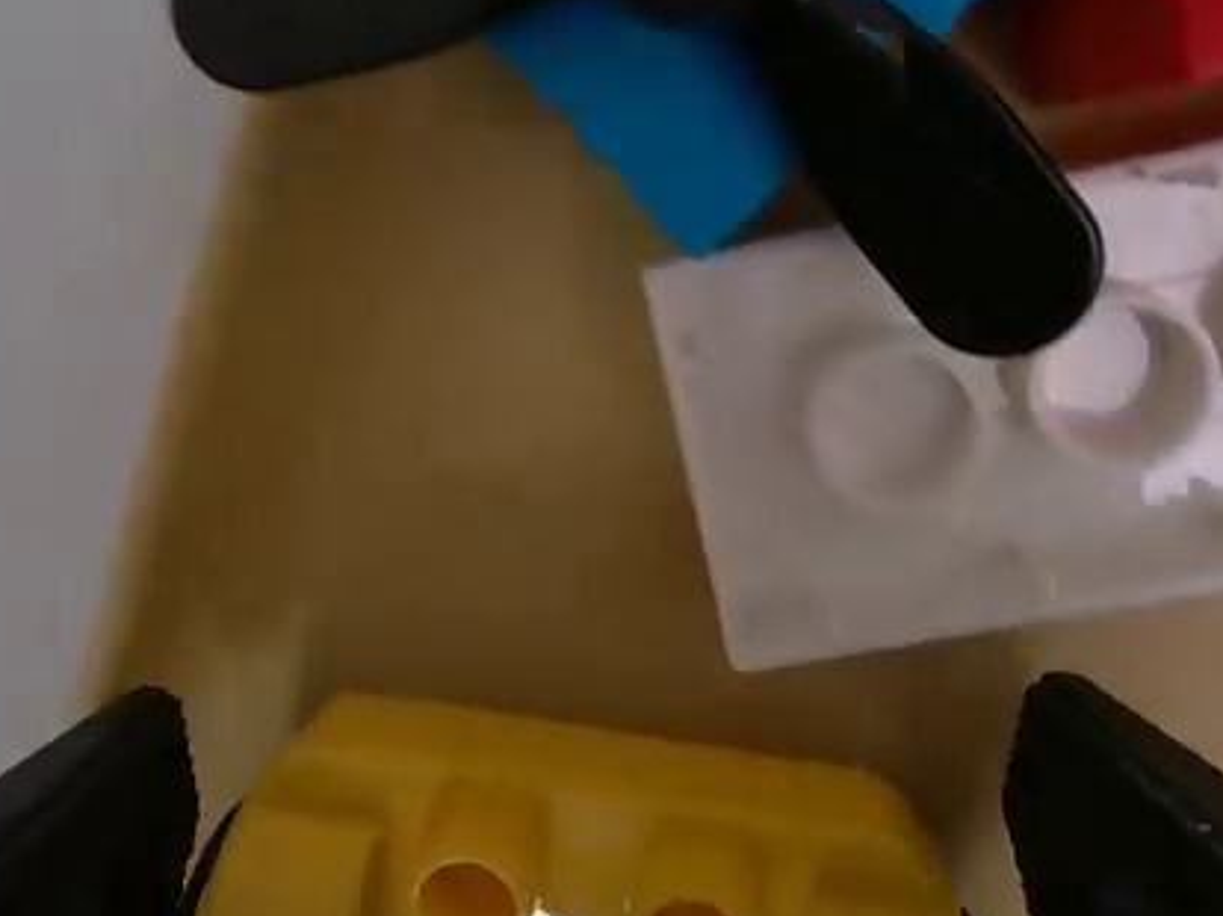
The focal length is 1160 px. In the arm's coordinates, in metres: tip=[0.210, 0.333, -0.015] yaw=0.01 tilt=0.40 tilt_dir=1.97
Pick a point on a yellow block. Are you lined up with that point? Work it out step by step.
Yellow block: at (586, 882)
Going straight down, the gripper lands at: (604, 745)
Gap right in the image ≈ 0.001 m
Gap up in the image ≈ -0.005 m
Image right, in the arm's axes = (cos(yaw), sin(yaw)) = (cos(0.01), sin(0.01)) = (1.000, 0.010)
Image up, in the arm's axes = (-sin(yaw), cos(yaw)) = (-0.010, 1.000)
Move = gap right * image right + gap up * image up = 0.001 * (1.000, 0.010) + (-0.005) * (-0.010, 1.000) = (0.001, -0.005) m
New position = tip + move = (0.210, 0.333) + (0.001, -0.005) = (0.211, 0.328) m
Distance to move = sqrt(0.001^2 + (-0.005)^2) = 0.005 m
Lined up (within 0.02 m)? 0.005 < 0.02, so yes
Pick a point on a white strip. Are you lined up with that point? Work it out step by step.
White strip: at (1106, 391)
Going straight down, the gripper lands at: (604, 745)
Gap right in the image ≈ 0.037 m
Gap up in the image ≈ 0.031 m
Image right, in the arm's axes = (cos(yaw), sin(yaw)) = (cos(0.01), sin(0.01)) = (1.000, 0.010)
Image up, in the arm's axes = (-sin(yaw), cos(yaw)) = (-0.010, 1.000)
Move = gap right * image right + gap up * image up = 0.037 * (1.000, 0.010) + 0.031 * (-0.010, 1.000) = (0.037, 0.031) m
New position = tip + move = (0.210, 0.333) + (0.037, 0.031) = (0.247, 0.364) m
Distance to move = sqrt(0.037^2 + 0.031^2) = 0.048 m
Lined up (within 0.02 m)? 0.048 >= 0.02, so no
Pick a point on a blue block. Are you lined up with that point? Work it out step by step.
Blue block: at (633, 110)
Going straight down, the gripper lands at: (604, 745)
Gap right in the image ≈ 0.005 m
Gap up in the image ≈ 0.051 m
Image right, in the arm's axes = (cos(yaw), sin(yaw)) = (cos(0.01), sin(0.01)) = (1.000, 0.010)
Image up, in the arm's axes = (-sin(yaw), cos(yaw)) = (-0.010, 1.000)
Move = gap right * image right + gap up * image up = 0.005 * (1.000, 0.010) + 0.051 * (-0.010, 1.000) = (0.004, 0.051) m
New position = tip + move = (0.210, 0.333) + (0.004, 0.051) = (0.214, 0.384) m
Distance to move = sqrt(0.004^2 + 0.051^2) = 0.051 m
Lined up (within 0.02 m)? 0.051 >= 0.02, so no
